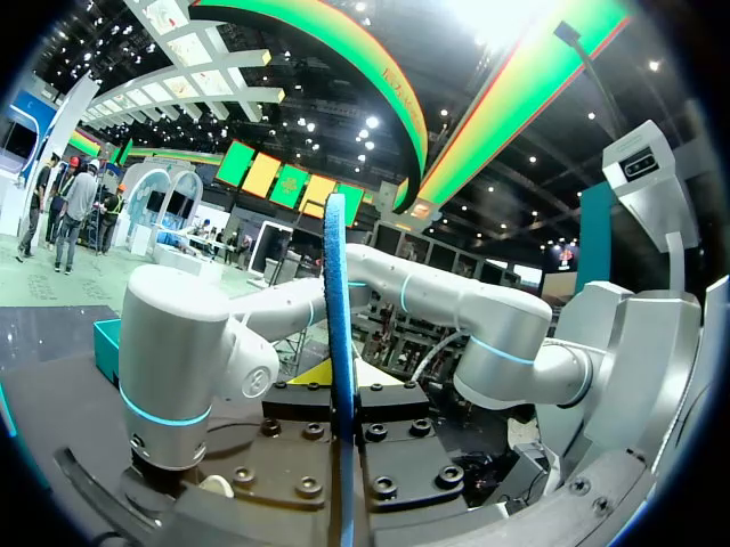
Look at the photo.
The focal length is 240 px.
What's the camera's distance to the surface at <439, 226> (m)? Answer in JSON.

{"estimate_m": 7.110}

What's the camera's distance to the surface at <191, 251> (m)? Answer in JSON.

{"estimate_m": 4.764}

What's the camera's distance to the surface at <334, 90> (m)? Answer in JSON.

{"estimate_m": 4.200}

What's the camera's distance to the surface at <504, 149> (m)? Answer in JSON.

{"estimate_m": 4.271}

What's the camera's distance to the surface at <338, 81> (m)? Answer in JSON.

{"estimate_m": 3.909}

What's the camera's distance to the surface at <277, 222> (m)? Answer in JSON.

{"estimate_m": 6.718}

